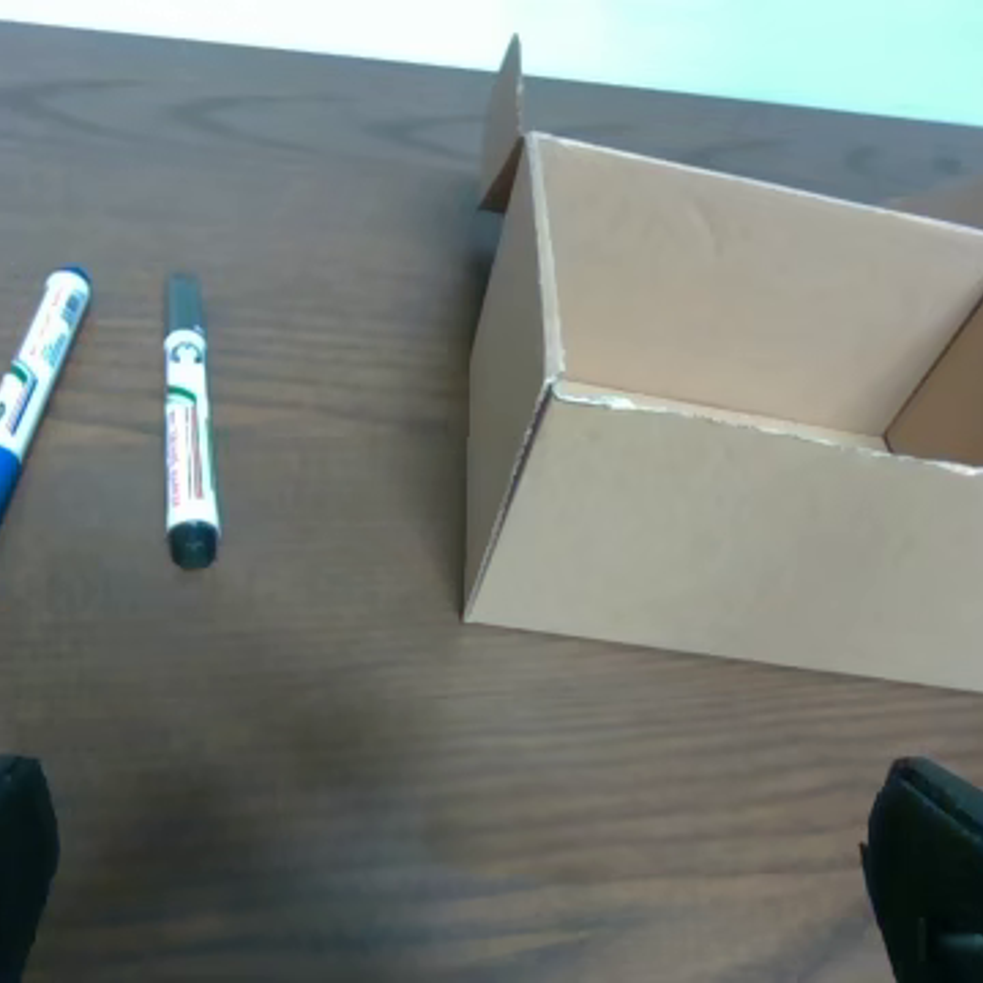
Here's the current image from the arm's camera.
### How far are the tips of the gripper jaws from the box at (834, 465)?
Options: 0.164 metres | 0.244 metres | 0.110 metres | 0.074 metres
0.164 metres

